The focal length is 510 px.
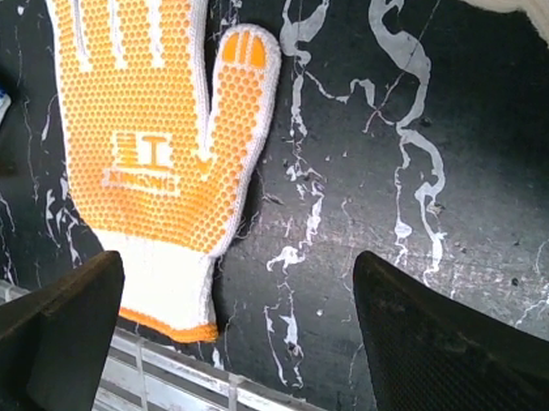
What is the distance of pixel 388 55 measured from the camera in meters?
0.199

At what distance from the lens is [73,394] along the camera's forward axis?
107 mm

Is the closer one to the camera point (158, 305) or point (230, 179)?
point (230, 179)

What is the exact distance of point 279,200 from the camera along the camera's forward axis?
0.240 m

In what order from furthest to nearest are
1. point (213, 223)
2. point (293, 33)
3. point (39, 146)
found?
1. point (39, 146)
2. point (213, 223)
3. point (293, 33)

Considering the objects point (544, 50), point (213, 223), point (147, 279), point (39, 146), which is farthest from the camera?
point (39, 146)

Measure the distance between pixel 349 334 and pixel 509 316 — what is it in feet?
0.228

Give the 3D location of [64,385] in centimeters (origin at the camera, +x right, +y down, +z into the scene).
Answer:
(-4.2, 3.6, 10.1)

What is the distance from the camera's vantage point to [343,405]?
0.253m

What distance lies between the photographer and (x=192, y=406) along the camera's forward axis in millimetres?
309

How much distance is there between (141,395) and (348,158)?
0.218 meters

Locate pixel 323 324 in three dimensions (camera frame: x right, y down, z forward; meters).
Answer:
(0.023, 0.056, 0.246)

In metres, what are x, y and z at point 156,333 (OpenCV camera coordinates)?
(-0.071, 0.077, 0.307)

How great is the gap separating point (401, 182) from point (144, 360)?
0.206 meters

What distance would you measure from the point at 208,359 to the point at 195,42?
173mm

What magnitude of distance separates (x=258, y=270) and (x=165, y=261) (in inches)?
2.04

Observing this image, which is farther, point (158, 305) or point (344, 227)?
point (158, 305)

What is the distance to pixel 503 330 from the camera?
92 mm

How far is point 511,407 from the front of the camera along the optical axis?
0.066 meters

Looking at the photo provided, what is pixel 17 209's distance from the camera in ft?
1.148

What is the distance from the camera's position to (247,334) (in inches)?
10.70

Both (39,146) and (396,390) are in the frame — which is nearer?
(396,390)

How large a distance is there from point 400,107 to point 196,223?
0.111m
